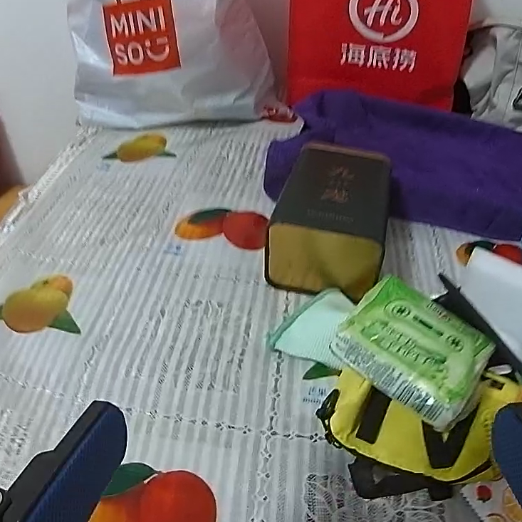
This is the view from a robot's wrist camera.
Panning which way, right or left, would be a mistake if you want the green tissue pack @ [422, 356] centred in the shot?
left
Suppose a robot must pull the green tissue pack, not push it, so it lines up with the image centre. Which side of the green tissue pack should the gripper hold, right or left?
left
